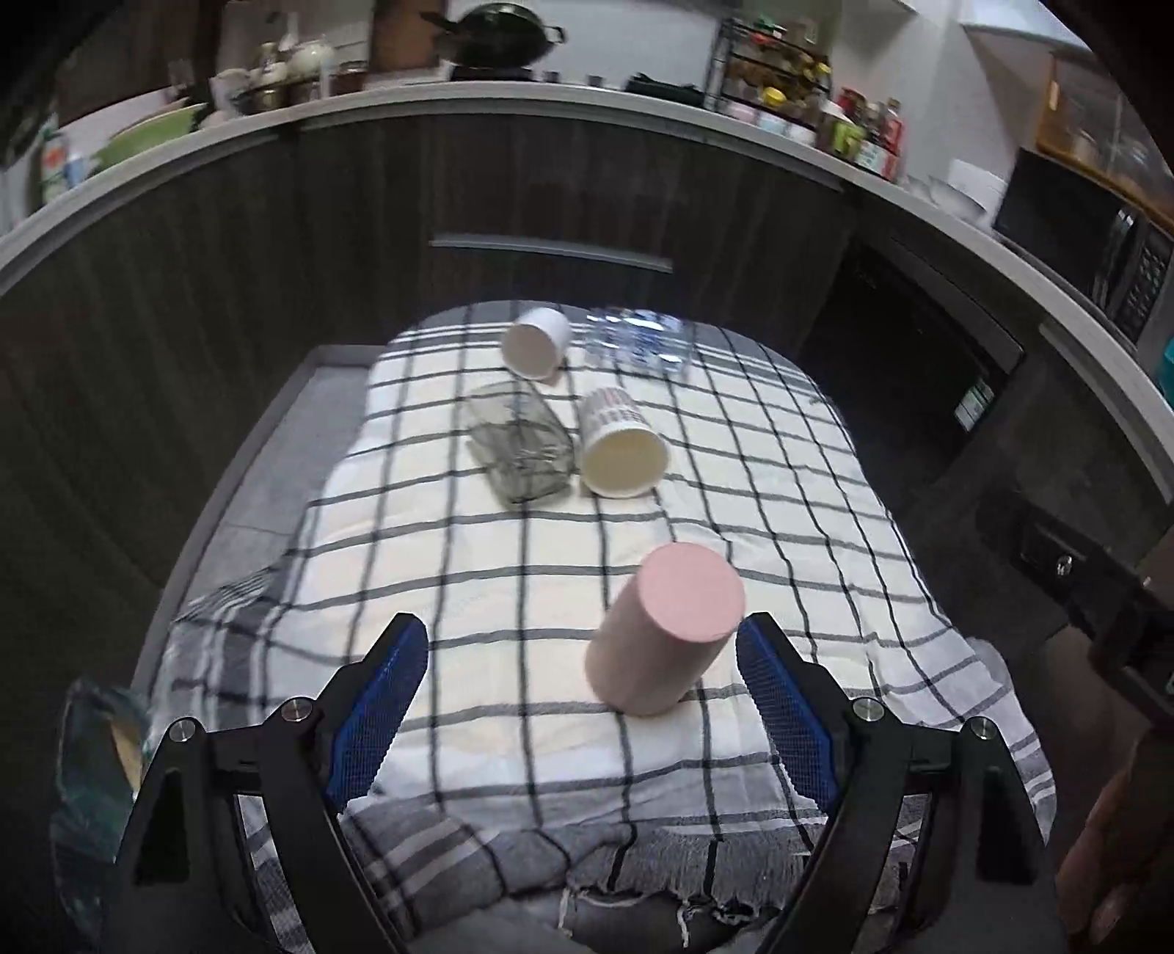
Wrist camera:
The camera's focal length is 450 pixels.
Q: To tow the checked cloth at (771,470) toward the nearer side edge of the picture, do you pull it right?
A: yes
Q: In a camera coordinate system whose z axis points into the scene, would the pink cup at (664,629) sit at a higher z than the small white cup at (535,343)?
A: no
